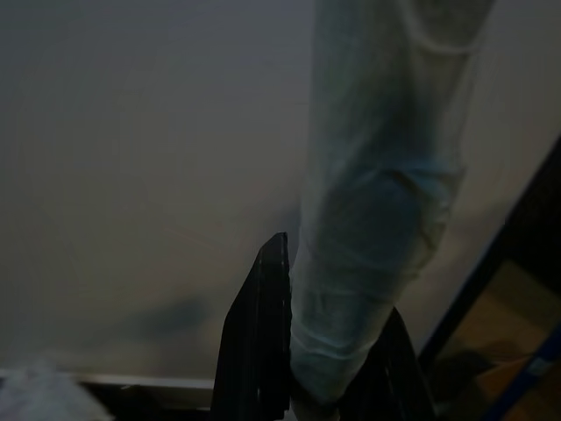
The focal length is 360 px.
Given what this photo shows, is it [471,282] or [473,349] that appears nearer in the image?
[471,282]

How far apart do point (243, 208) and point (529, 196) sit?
335 millimetres

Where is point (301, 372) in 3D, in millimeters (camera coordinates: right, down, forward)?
(4, 31, 66)

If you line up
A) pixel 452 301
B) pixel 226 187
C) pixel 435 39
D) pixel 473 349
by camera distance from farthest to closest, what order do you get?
pixel 473 349 → pixel 452 301 → pixel 226 187 → pixel 435 39

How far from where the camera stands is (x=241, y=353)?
0.218 feet

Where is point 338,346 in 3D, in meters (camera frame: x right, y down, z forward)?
(0.010, 0.024, 0.062)

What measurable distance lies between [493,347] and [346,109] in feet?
3.272

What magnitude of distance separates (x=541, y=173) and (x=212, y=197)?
0.372 m

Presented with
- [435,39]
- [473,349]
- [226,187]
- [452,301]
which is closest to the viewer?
[435,39]

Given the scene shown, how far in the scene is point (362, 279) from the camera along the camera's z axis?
0.188ft

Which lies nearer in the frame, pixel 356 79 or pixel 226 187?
pixel 356 79

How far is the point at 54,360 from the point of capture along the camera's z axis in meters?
0.591

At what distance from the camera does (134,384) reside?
24.98 inches

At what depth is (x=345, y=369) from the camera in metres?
0.065

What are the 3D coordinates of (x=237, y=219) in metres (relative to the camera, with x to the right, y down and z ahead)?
(-0.054, 0.014, 0.433)

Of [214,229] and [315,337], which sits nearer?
[315,337]

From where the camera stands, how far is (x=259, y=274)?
0.079 meters

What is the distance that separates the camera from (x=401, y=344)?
6.9cm

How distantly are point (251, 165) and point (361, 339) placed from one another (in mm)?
342

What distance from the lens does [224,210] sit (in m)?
0.426

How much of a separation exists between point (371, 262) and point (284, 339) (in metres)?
0.024

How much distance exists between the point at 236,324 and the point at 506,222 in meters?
0.461

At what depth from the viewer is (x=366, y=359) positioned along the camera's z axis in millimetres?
68
